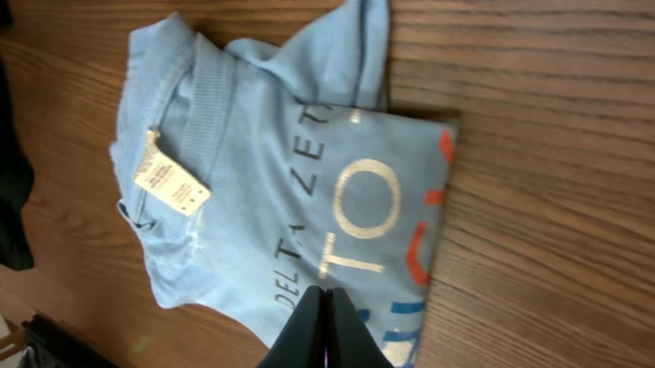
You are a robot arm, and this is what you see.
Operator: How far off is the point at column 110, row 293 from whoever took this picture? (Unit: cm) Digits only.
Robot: 37
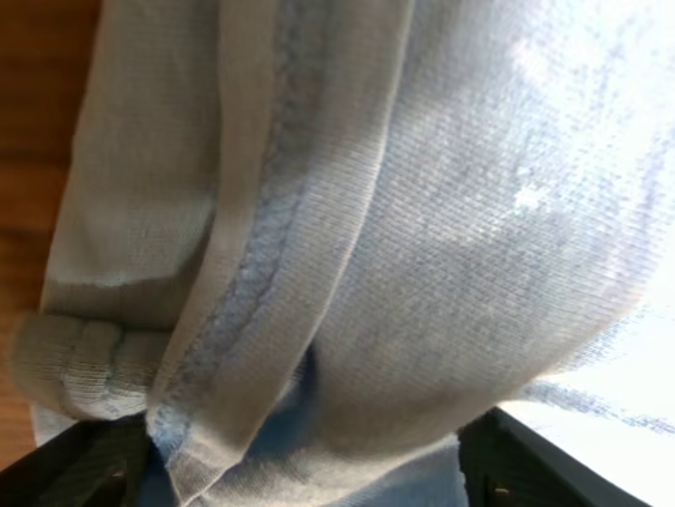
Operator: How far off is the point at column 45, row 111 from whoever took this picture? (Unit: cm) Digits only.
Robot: 6
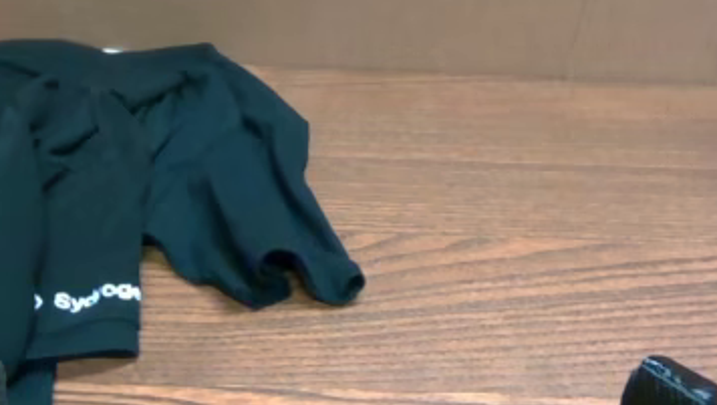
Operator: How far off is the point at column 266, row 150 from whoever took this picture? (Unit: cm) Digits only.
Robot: 45
